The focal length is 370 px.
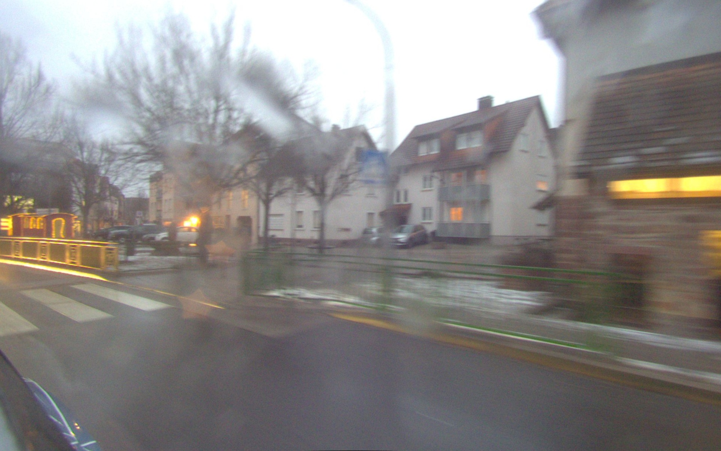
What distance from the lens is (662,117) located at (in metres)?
7.42

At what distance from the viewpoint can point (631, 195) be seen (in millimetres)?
6949

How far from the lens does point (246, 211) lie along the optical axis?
37.0 meters

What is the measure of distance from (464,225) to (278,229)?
16.4 meters

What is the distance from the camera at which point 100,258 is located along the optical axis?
508 inches

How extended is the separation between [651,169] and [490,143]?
2209 cm

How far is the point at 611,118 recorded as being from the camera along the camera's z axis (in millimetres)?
8135

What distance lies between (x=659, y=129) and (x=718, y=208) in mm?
1843

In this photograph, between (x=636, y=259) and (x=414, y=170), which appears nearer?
(x=414, y=170)

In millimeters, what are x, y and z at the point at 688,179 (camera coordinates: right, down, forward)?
(7754, -1014, 8694)

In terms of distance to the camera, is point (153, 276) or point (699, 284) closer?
point (699, 284)

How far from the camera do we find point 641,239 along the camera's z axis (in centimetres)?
682

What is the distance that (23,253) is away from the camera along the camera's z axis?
52.3ft

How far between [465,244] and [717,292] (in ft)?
72.8

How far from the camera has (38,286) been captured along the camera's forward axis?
9516mm

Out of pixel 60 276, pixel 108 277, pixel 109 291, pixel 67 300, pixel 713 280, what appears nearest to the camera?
pixel 713 280

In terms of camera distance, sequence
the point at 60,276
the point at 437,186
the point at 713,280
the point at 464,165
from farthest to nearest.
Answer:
the point at 437,186, the point at 464,165, the point at 60,276, the point at 713,280

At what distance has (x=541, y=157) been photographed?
3047 centimetres

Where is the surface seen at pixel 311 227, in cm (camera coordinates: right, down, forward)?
(-362, 23, 3117)

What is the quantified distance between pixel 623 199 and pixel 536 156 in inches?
981

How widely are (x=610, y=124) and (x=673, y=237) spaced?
274cm

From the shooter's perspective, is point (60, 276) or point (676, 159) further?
point (60, 276)

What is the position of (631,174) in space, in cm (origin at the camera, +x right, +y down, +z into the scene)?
(517, -91, 700)
